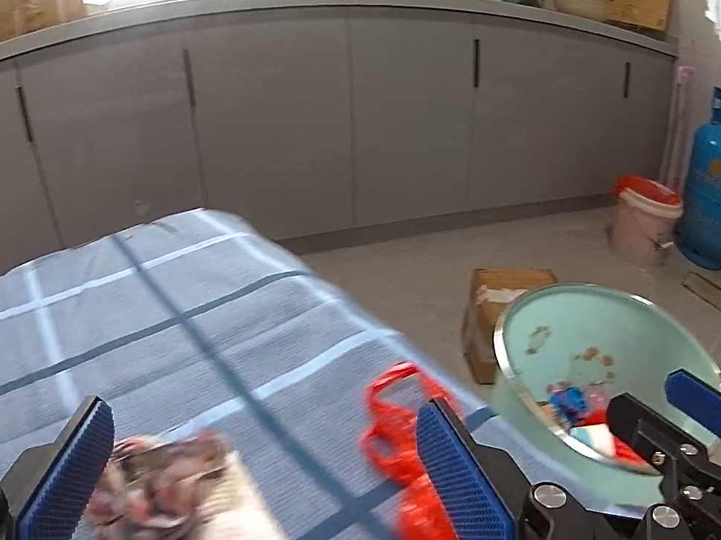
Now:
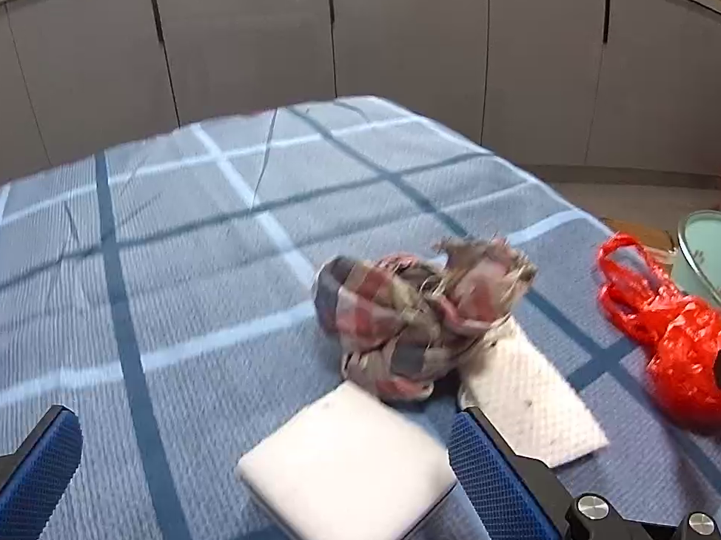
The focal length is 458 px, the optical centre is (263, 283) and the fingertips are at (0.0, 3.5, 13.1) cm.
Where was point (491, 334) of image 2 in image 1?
[209, 510]
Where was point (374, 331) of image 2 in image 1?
[106, 511]
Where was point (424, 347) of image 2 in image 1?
[137, 529]
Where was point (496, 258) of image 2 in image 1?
[193, 454]
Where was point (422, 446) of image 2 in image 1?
out of view
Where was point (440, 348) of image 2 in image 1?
[148, 531]
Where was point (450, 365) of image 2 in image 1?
[168, 539]
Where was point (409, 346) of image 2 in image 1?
[129, 526]
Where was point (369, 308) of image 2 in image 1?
[98, 492]
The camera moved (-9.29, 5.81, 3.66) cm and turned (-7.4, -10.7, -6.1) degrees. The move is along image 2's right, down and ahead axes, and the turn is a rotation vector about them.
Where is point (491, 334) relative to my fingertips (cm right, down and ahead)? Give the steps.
Match in image 1: (209, 510)
Lens distortion: too large to triangulate
Depth by eye ≈ 17.6 cm
Right of the camera ≈ 9.7 cm
Down from the camera ≈ 2.2 cm
Offset = (right, down, depth) − fingertips = (9.7, 2.2, 17.6) − (0.0, 3.5, 13.1) = (9.7, -1.3, 4.5) cm
Would the fingertips close on that exact spot? no
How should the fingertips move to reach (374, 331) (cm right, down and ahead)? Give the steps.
Match in image 1: (106, 511)
Lens distortion: too large to triangulate
Depth by eye ≈ 17.7 cm
Right of the camera = (x − centre x) × depth ÷ focal length = (374 − 263) × 17.7 ÷ 458 = 4.3 cm
Down from the camera = (y − centre y) × depth ÷ focal length = (331 − 283) × 17.7 ÷ 458 = 1.9 cm
Offset = (right, down, depth) − fingertips = (4.3, 1.9, 17.7) − (0.0, 3.5, 13.1) = (4.3, -1.6, 4.6) cm
Would the fingertips close on that exact spot? no
